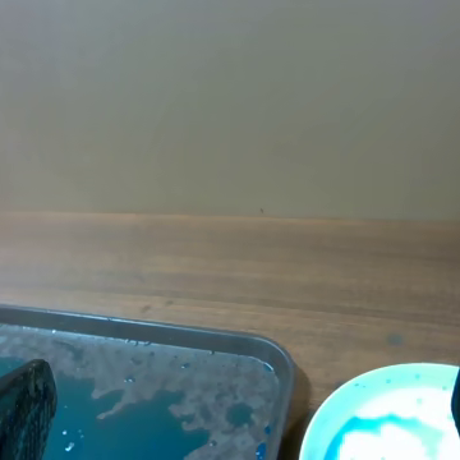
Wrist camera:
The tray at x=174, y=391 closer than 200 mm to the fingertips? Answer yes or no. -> no
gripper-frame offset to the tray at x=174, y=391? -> left 65 mm, down 186 mm and forward 176 mm
